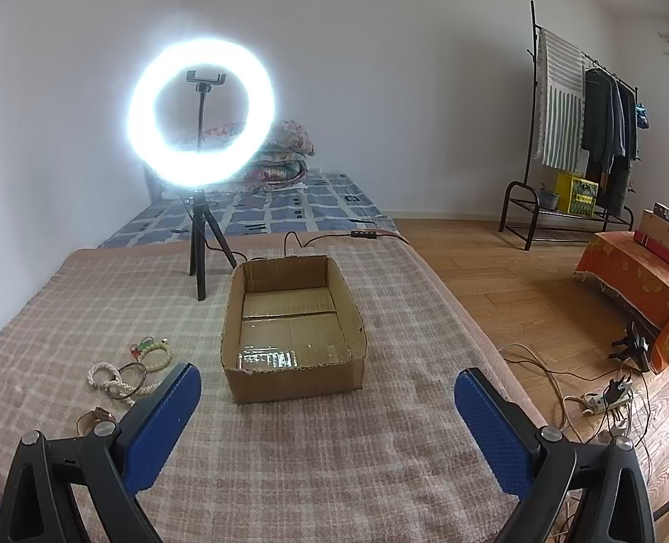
Prompt: Seen from the camera, which is farther off, the point at (x=305, y=364) or the point at (x=154, y=256)? Answer in JSON.
Response: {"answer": "point at (x=154, y=256)"}

Prompt: I want to know how far the point at (x=297, y=29) is from the camera. Measure in inches. Answer in JSON.
Response: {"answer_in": 54.6}

Prompt: Could you tell me how far apart the point at (x=154, y=256) and the point at (x=432, y=529) really are? Measure in inches. Answer in JSON.
Response: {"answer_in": 31.2}

Prompt: From the camera, how far is the point at (x=572, y=210)? Measure in inches. Answer in JSON.
Response: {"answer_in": 65.3}

